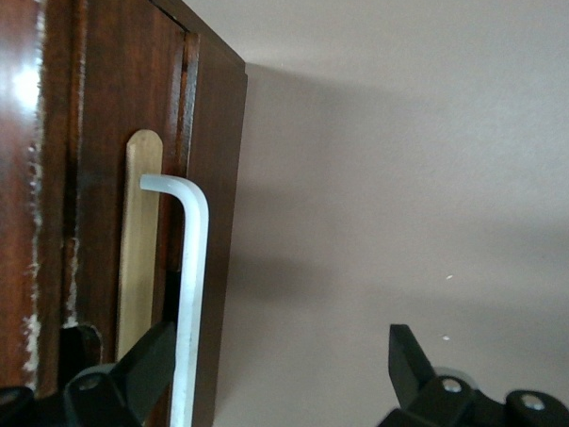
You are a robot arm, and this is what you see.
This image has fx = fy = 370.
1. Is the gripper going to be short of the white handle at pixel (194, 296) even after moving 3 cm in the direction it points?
no
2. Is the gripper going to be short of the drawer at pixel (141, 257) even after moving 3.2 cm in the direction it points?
no
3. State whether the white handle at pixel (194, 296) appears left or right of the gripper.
left
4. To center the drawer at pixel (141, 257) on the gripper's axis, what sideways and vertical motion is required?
left 69 mm, up 35 mm
